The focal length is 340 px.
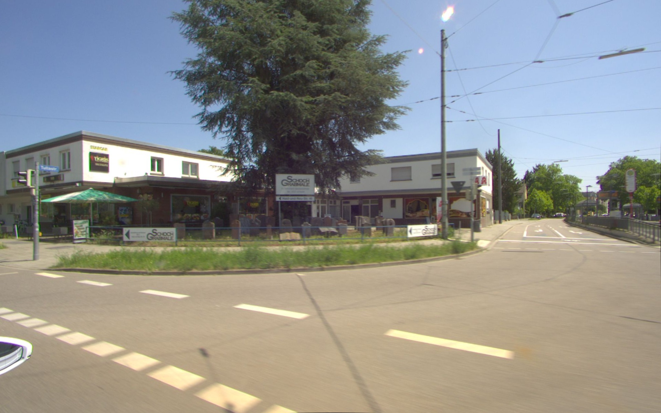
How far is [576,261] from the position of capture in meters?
11.6

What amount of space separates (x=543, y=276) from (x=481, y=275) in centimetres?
147

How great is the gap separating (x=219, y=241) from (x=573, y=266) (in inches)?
537

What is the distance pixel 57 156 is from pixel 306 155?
759 inches

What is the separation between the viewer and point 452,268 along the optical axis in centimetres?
1048

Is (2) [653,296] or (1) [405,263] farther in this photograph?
(1) [405,263]

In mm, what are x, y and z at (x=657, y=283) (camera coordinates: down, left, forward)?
(1548, -7408, 7658)

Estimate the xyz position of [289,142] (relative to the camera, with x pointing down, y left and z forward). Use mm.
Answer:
(-4502, 2756, 22565)

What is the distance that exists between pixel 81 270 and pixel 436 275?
1056 cm

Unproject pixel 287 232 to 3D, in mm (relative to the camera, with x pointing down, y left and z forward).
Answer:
(920, 2087, 16226)

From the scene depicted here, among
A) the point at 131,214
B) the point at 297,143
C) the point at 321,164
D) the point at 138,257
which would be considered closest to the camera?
the point at 138,257

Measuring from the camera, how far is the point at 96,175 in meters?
23.7

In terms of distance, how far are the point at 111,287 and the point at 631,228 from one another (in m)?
29.7

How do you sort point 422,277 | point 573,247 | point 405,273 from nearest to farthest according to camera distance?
point 422,277 → point 405,273 → point 573,247

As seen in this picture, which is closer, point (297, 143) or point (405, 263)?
point (405, 263)

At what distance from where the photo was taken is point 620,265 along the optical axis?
34.8 ft

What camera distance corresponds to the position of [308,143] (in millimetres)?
22465

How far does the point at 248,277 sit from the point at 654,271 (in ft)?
36.6

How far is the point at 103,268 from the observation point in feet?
33.6

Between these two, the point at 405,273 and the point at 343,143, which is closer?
the point at 405,273

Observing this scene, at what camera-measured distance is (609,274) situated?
8.91 m

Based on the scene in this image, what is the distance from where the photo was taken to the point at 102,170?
78.7 ft

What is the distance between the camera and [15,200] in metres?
34.2
